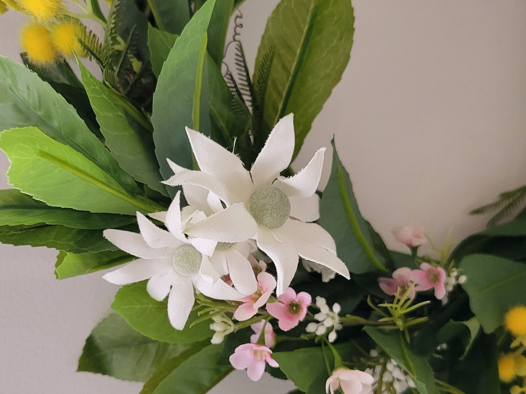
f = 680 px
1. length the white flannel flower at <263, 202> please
About 7.4 cm
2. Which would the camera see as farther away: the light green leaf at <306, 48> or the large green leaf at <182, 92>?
The light green leaf
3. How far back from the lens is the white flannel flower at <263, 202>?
About 23.2 cm
